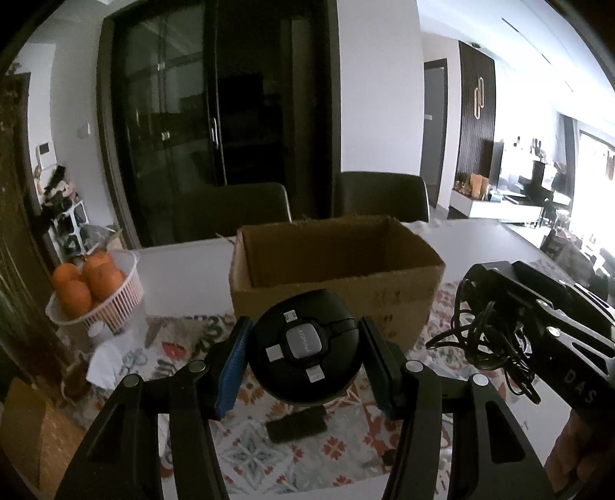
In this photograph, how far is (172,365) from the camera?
250 mm

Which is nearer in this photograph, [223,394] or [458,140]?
[223,394]

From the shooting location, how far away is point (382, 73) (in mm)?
1041

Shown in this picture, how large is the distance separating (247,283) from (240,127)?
134.4 cm

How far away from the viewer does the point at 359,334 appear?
104 millimetres

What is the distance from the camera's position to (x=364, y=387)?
0.878ft

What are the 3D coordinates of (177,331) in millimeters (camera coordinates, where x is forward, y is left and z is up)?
(287, 178, -98)

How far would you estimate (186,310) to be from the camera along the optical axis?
1.280ft

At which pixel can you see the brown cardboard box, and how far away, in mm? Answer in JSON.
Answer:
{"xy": [334, 265], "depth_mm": 368}

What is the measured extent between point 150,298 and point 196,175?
3.910 feet

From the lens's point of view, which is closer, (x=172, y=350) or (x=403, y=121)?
(x=172, y=350)

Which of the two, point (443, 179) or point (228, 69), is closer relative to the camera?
point (228, 69)

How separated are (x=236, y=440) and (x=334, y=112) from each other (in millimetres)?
1449

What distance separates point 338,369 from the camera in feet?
0.29

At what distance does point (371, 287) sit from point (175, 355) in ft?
0.85

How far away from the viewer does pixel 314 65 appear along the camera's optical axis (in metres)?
1.16

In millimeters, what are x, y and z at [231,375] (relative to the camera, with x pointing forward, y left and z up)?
(79, 28, -43)

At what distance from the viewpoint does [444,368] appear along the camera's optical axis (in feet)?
0.90
